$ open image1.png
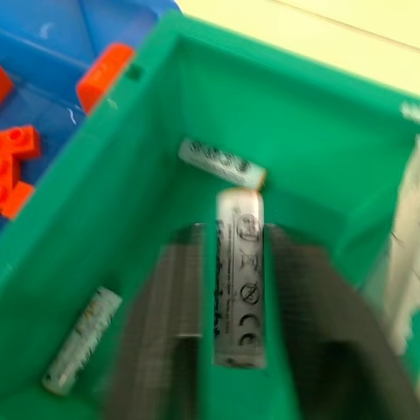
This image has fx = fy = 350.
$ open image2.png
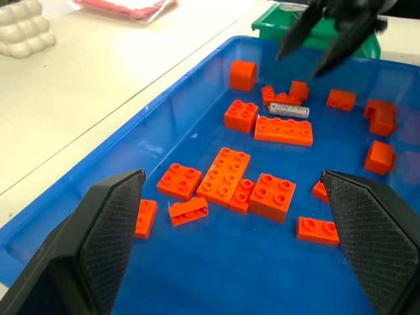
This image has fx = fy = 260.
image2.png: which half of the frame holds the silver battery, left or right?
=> Right
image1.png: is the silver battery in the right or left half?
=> Left
